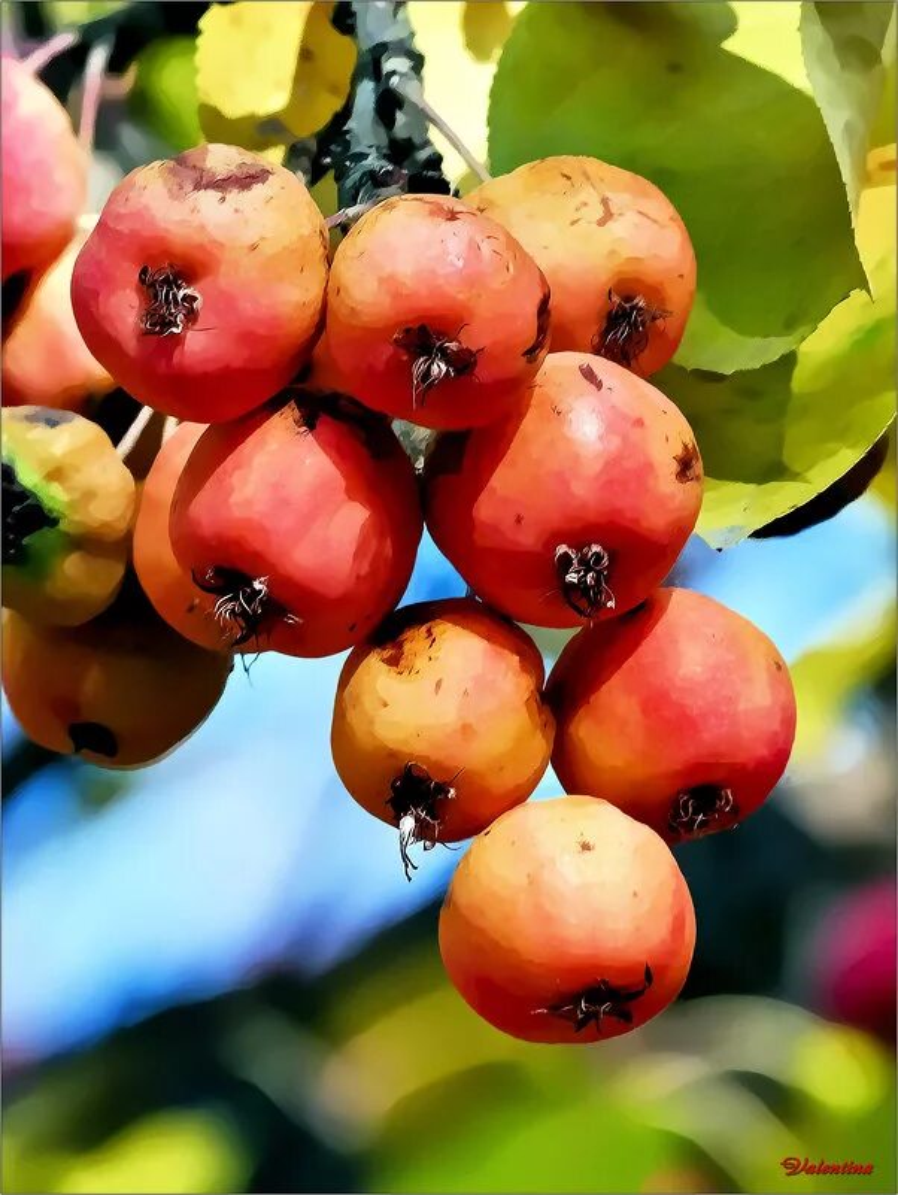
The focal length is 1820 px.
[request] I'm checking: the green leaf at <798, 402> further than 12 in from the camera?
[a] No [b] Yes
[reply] [a]
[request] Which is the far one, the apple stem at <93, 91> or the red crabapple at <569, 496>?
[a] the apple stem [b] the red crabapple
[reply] [a]
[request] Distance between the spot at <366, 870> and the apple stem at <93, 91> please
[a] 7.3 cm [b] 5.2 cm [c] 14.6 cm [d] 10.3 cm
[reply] [d]
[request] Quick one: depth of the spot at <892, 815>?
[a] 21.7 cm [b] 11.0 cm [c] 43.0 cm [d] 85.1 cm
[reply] [a]
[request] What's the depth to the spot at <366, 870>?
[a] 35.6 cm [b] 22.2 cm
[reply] [b]
